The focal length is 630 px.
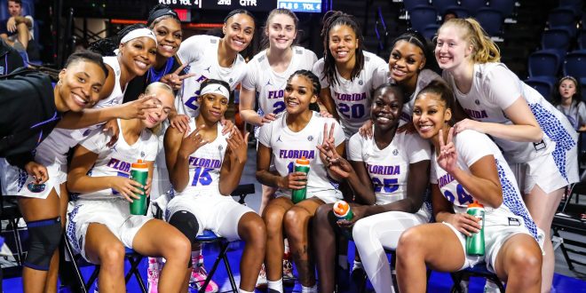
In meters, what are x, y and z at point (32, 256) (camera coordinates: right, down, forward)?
(-1.41, 0.59, 3.40)

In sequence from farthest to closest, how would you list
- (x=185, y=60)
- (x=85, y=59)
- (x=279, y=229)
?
(x=185, y=60) → (x=279, y=229) → (x=85, y=59)

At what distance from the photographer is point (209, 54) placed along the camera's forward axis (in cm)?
468

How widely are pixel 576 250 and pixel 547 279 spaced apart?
1688 mm

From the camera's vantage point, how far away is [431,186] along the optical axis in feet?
12.2

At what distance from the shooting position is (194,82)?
183 inches

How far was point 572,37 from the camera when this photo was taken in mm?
10961

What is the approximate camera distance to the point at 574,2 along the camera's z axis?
37.7ft

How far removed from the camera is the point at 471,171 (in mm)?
3371

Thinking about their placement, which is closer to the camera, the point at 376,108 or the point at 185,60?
the point at 376,108

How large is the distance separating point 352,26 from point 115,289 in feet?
7.67

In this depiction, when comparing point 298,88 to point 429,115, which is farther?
point 298,88

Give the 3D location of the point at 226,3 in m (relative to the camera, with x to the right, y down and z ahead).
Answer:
(-0.79, -1.71, 7.54)

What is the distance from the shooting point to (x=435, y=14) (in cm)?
1077

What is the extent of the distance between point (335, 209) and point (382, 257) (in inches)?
14.6

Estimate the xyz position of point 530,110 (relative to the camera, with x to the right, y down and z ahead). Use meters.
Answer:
(1.37, -0.21, 3.61)

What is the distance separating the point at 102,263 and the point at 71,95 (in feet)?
2.94

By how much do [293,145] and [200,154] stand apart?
0.63 meters

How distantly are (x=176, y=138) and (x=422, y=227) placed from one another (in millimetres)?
1721

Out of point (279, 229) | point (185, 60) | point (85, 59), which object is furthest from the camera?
point (185, 60)

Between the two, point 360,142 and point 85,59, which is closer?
point 85,59

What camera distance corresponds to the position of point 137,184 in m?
3.38

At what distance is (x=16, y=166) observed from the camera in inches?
137
